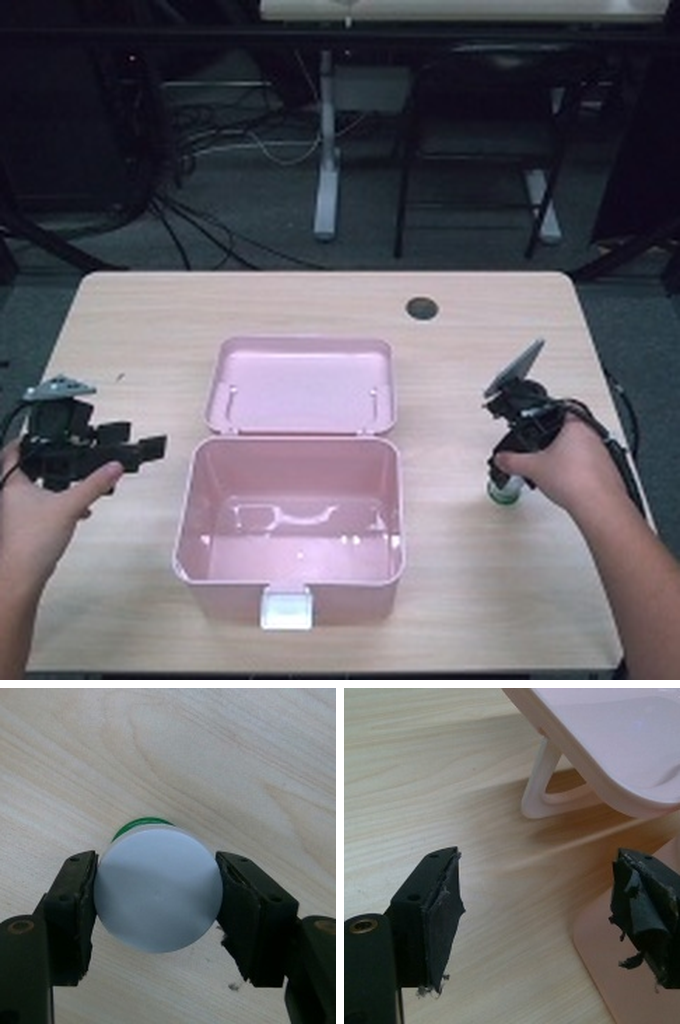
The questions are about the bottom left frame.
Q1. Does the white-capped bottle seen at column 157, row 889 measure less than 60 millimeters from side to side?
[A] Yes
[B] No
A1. A

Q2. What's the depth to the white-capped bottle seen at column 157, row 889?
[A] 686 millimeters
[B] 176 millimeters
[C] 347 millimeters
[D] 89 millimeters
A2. D

